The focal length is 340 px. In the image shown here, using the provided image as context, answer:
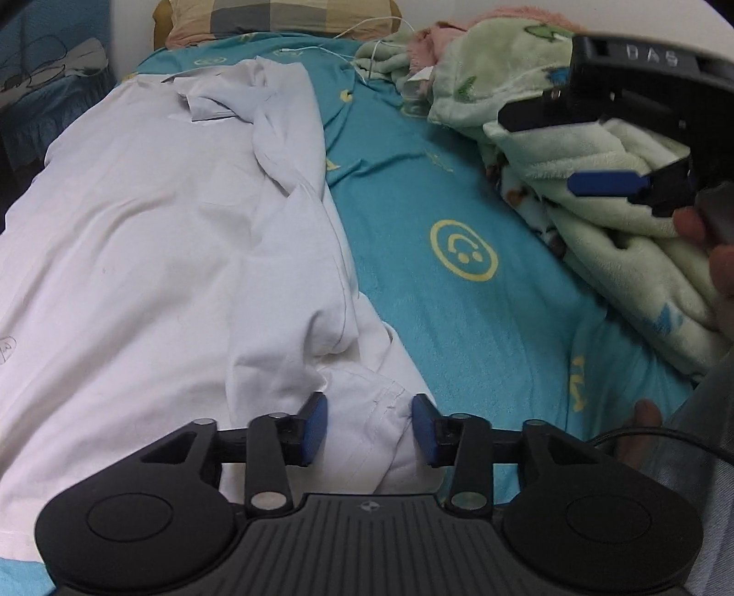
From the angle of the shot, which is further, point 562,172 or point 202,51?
point 202,51

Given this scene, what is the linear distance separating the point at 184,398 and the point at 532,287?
0.971 feet

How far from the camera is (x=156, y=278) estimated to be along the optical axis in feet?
0.619

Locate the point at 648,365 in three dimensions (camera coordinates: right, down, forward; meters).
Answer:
(0.290, 0.047, 0.267)

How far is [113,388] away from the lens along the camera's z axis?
150mm

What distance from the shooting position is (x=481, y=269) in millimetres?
278

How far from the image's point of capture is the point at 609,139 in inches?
9.81

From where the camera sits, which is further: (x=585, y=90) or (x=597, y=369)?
(x=597, y=369)

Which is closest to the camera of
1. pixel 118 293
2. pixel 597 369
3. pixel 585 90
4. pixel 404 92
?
pixel 585 90

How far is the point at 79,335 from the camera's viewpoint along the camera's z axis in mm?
151

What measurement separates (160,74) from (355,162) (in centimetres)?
53.8

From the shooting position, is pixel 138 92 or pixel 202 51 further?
pixel 202 51

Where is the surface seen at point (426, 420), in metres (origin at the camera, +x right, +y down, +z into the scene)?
(0.020, 0.035, 0.116)

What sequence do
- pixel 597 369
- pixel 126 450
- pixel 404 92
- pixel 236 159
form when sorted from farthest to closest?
pixel 404 92
pixel 236 159
pixel 597 369
pixel 126 450

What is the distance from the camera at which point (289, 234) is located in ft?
0.708

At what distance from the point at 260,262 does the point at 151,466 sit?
0.156 metres

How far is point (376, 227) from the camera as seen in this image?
27.5 cm

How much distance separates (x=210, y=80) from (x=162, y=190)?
0.908 ft

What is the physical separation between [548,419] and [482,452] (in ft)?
0.519

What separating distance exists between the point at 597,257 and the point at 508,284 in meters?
0.122

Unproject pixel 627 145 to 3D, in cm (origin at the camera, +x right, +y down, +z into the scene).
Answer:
(27.2, -18.5, 24.9)

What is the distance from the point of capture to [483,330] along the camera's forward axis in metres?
0.236

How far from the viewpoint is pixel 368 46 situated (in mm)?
642
